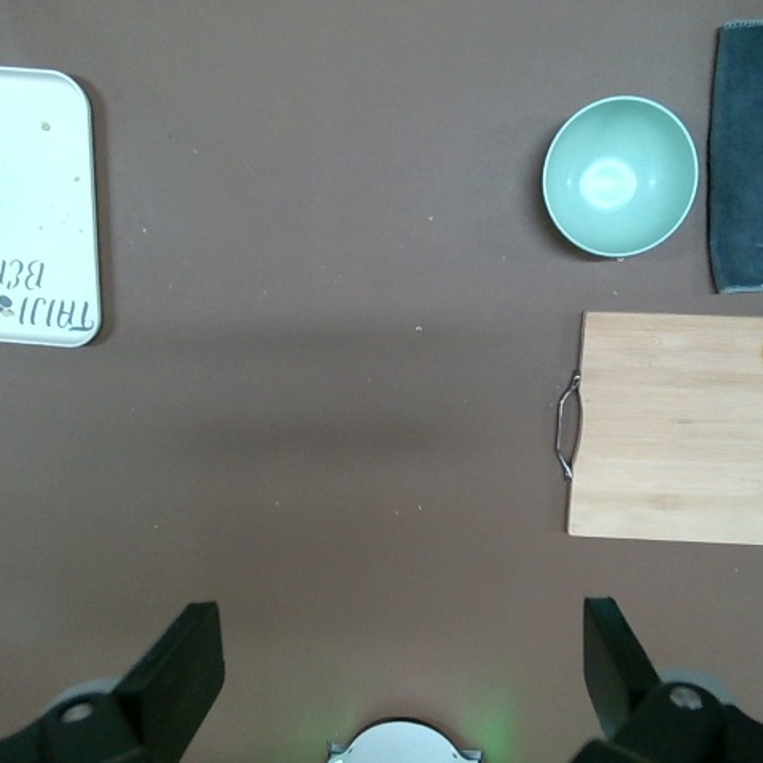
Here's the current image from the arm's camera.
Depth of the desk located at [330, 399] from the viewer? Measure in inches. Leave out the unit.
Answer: 25.3
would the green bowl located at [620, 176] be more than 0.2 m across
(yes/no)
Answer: no
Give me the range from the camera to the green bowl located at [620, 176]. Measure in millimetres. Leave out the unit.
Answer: 573
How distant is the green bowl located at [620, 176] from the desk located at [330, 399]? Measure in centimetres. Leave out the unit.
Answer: 35.9
